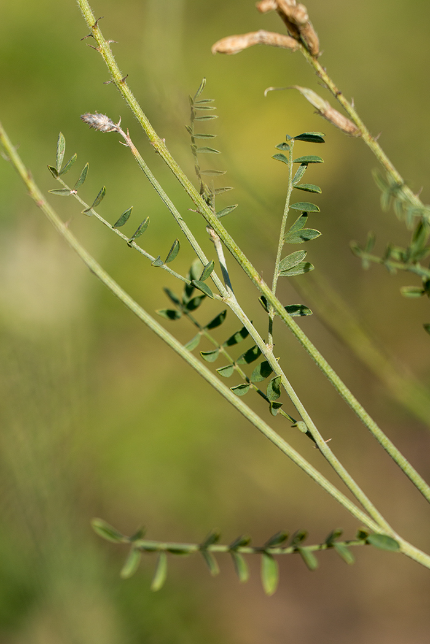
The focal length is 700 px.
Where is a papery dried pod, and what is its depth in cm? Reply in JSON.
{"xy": [252, 40], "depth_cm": 13.4}
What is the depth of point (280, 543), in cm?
14.3
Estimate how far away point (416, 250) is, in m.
0.13
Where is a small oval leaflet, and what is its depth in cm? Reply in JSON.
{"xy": [269, 574], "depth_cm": 14.2}
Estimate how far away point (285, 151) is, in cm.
15.9
